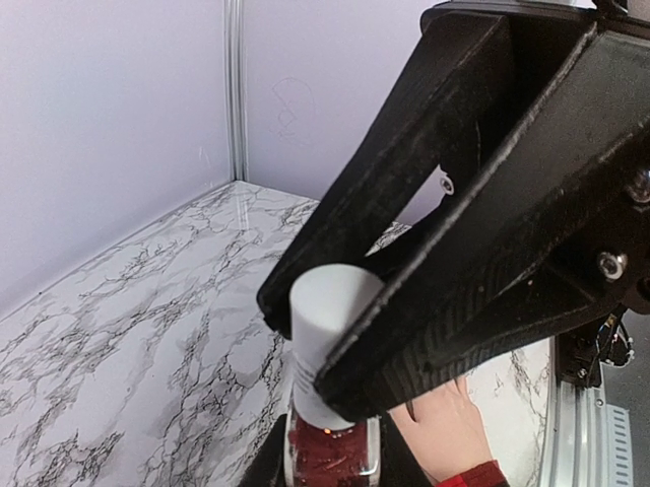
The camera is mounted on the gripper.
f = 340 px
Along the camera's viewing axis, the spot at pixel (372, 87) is 60.1 centimetres out.
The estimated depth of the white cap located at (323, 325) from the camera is 4.7 centimetres.
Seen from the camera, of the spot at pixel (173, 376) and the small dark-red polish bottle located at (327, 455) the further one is the spot at pixel (173, 376).
